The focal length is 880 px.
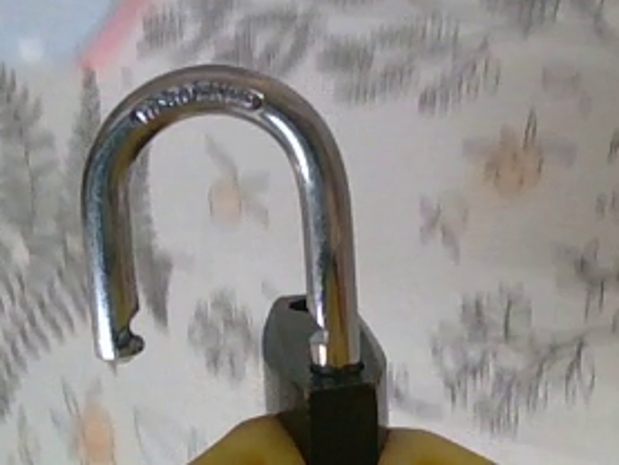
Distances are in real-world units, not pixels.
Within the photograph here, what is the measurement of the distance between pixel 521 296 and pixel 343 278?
0.072 m

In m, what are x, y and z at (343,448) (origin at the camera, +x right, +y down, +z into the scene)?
(0.003, 0.020, 0.086)

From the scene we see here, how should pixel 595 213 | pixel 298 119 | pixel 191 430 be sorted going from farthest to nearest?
pixel 191 430 → pixel 595 213 → pixel 298 119

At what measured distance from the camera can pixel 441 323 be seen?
16.0cm

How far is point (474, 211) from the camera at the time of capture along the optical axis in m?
0.155

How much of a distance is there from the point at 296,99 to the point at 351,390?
0.095 feet

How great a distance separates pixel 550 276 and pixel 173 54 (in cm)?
9.6

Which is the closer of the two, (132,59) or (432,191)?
(432,191)

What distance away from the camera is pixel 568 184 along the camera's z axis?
0.145 metres

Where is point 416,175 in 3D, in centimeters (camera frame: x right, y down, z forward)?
(2.0, -1.1, 16.1)

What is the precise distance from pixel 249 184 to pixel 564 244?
0.220 ft

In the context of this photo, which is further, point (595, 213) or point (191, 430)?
point (191, 430)

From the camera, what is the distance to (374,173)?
0.544ft

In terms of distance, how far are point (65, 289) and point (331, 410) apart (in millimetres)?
142

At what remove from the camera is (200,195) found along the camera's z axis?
190 mm

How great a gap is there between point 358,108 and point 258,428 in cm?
8.7

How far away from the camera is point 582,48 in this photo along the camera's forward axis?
0.466ft

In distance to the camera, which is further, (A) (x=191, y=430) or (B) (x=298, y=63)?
(A) (x=191, y=430)

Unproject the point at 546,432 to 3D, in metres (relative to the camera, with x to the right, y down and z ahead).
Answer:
(0.040, 0.034, 0.150)

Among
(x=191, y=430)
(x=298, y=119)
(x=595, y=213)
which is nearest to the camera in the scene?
(x=298, y=119)

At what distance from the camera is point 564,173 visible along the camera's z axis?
5.72 inches

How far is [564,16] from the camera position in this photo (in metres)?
0.143

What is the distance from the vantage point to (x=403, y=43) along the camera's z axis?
0.527 ft
